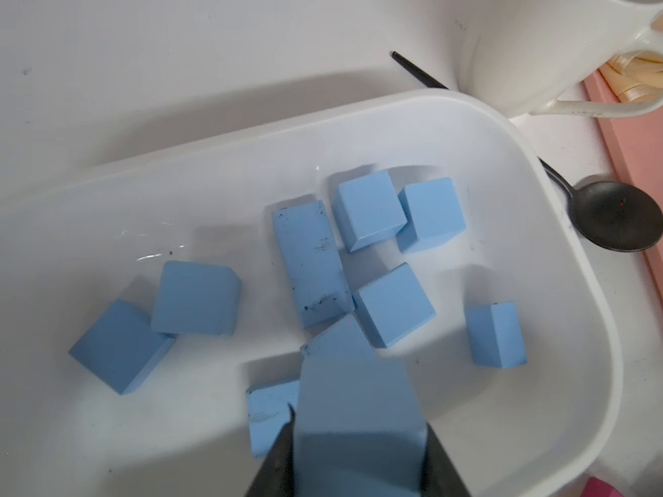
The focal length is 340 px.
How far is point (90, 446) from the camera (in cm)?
15.7
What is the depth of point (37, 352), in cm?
14.6
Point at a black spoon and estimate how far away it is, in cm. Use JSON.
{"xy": [613, 212], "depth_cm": 22.5}
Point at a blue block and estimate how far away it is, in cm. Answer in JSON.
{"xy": [361, 425], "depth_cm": 7.8}
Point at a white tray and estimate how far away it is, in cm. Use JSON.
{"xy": [67, 467], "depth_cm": 14.6}
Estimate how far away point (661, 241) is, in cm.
24.2
